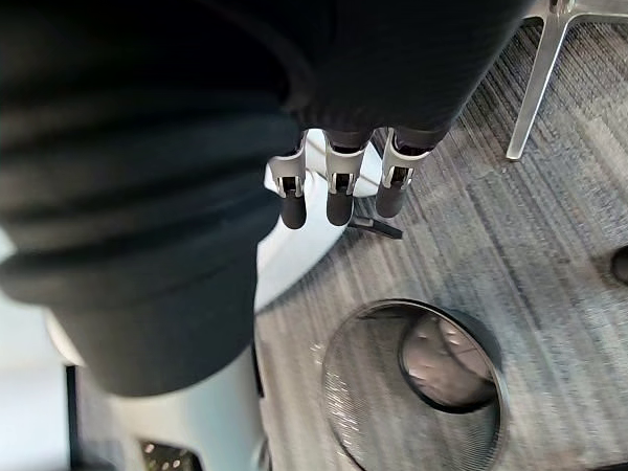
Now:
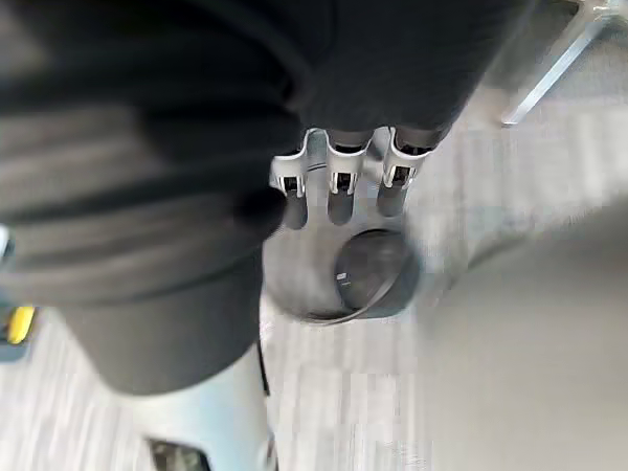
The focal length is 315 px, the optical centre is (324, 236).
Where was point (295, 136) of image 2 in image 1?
on the gripper
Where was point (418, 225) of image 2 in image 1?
[467, 290]
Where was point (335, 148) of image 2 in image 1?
on the gripper
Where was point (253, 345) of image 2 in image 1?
on the gripper
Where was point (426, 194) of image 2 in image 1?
[460, 254]
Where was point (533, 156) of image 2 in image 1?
[557, 180]
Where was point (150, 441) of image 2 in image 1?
on the gripper
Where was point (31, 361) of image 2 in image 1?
out of view
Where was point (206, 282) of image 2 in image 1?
on the gripper
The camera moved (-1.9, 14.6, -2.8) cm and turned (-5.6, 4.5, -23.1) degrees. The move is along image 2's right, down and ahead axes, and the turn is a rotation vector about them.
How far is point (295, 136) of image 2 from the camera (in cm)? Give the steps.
In image 1: it moves with the camera, so can't triangulate
Depth ≈ 6.3 cm
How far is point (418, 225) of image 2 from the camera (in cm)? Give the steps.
In image 1: (467, 290)
Lens distortion: small
Corrected for the turn = (467, 290) rotated by (5.6, -4.5, 23.1) degrees = (412, 303)
Disparity in y = 303 − 225 = 78 px
Pixels from centre = 303 − 236 = 67 px
Depth = (focal length × move down − pixels from centre × move ahead) / disparity = (315 × 14.6 − 67 × (-2.8)) / 78 = (4599 − (-187.6)) / 78 = 4786.6 / 78 = 61.4 cm
